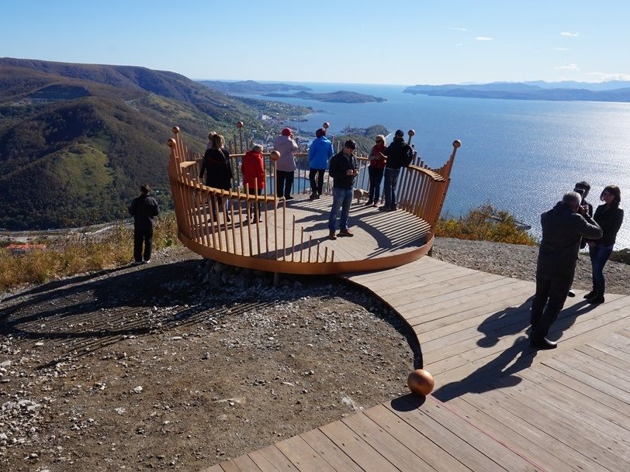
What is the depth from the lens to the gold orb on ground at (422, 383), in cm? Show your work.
Edges: (421, 368), (421, 396)
Real size across the line of sight ≈ 24.9 cm
Apparent size = 396 - 368 = 28 px
Focal length ≈ 440 px
Depth = focal length * real size / apparent size = 440 * 24.9 / 28 = 391.3 cm
